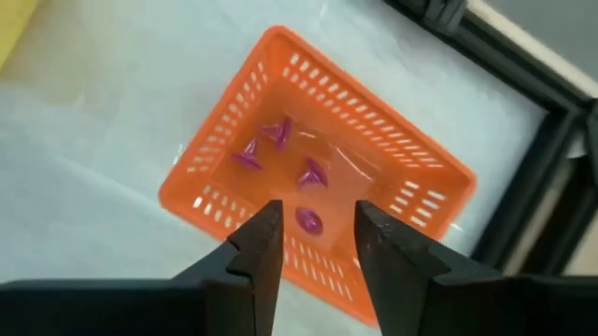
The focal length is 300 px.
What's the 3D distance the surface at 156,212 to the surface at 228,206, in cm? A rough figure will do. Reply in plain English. The Euclidean distance from the surface at 156,212 to the surface at 228,206 measures 6 cm.
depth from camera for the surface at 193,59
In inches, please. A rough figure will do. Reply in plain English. The surface at 193,59 has a depth from the camera of 8 in.
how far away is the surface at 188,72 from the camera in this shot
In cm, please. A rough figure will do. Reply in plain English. The distance from the camera to the surface at 188,72 is 20 cm.
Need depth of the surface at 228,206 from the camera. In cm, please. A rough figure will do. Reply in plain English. The camera sees the surface at 228,206 at a depth of 20 cm.
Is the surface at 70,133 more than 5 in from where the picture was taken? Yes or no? Yes.
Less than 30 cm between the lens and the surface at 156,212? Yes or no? Yes.
